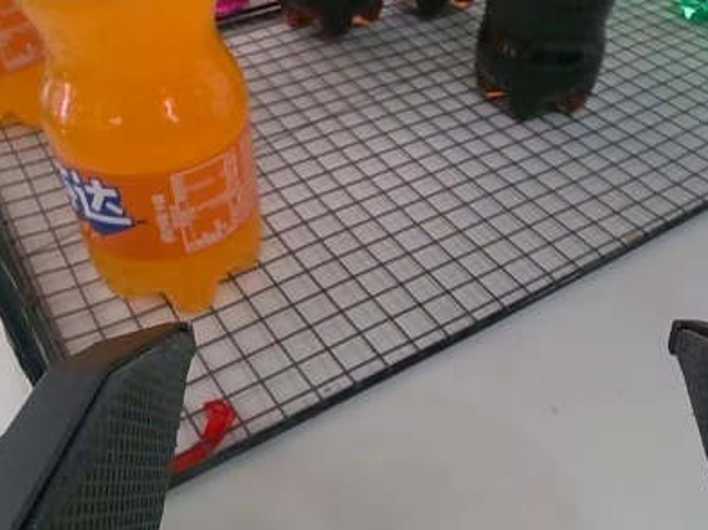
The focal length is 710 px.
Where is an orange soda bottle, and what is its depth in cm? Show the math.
Position in the image: (136, 94)
Opposite edges: (42, 89), (234, 58)
Span in the image = √((234 − 42)² + (89 − 58)²) = 194 px
Physical span ≈ 5.5 cm
Distance from the camera = focal length × physical span / span in the image = 710 × 5.5 / 194 = 20.1 cm
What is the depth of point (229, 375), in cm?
23.0
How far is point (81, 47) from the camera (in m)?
0.183
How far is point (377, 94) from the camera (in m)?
0.359
